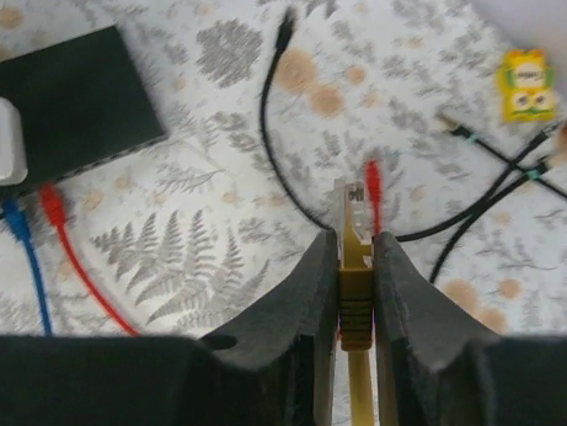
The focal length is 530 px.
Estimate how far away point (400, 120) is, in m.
0.506
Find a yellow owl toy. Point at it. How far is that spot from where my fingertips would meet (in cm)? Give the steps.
Where the fingertips would meet: pixel (356, 241), depth ≈ 14.9 cm
Yellow owl toy: pixel (525, 74), depth ≈ 52.1 cm
Ahead = object depth - fingertip depth = 52.1 - 14.9 = 37.2 cm
Right of the fingertips ≈ 16.4 cm
Down from the fingertips ≈ -11.8 cm
Distance = sqrt(ahead^2 + right^2 + down^2) = sqrt(37.2^2 + 16.4^2 + (-11.8)^2) = 42.3 cm
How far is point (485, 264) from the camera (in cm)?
51.1
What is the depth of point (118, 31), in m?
0.432
